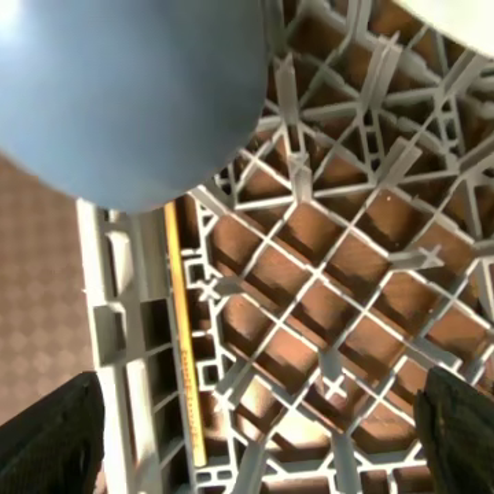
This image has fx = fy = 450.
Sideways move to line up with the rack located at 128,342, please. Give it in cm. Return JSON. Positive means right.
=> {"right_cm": -6.7}
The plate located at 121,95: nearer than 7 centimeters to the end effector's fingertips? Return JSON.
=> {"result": false}
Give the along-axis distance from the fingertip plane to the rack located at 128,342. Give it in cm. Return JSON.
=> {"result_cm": 12.1}
